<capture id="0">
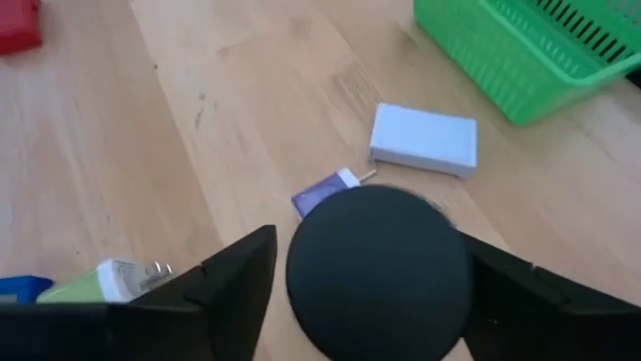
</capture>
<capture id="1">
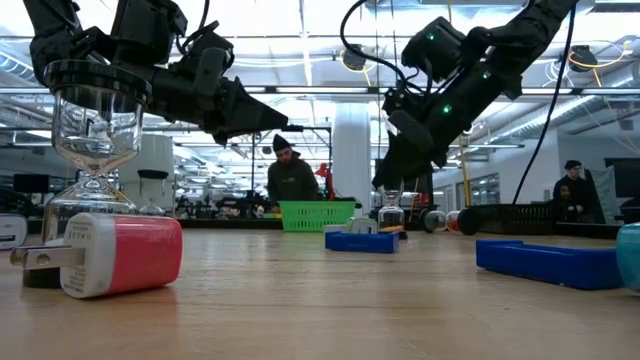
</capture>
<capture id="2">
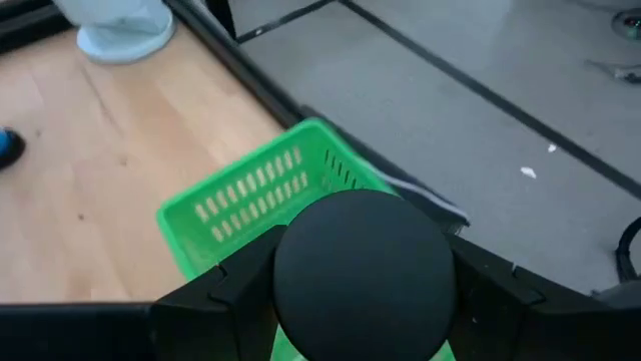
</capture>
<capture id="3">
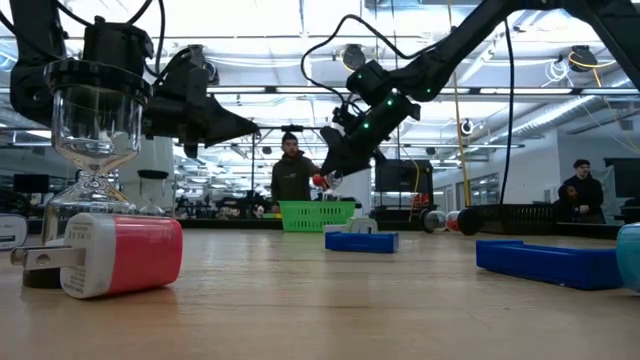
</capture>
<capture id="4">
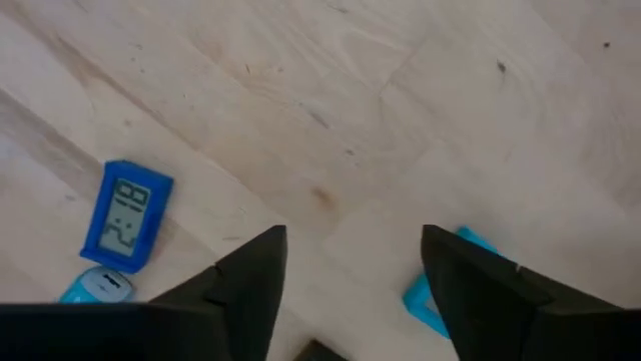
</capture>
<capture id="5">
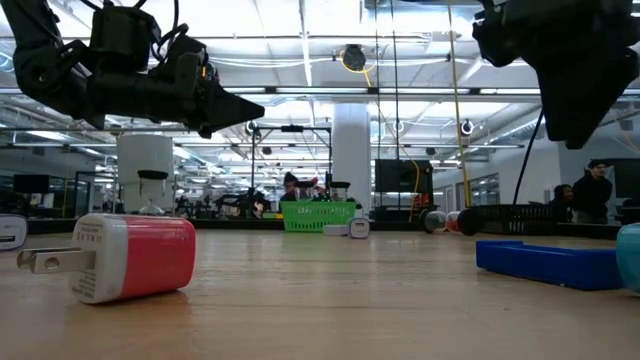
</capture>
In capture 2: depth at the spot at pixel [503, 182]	1.156 metres.
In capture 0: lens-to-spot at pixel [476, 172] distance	0.201 metres.
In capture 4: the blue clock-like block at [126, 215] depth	0.195 metres.
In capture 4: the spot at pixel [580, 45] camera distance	0.191 metres.
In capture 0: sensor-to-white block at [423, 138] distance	0.193 metres.
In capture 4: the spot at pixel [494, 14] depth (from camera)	0.189 metres.
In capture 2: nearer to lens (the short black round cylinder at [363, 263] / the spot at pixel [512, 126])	The short black round cylinder at [363, 263].
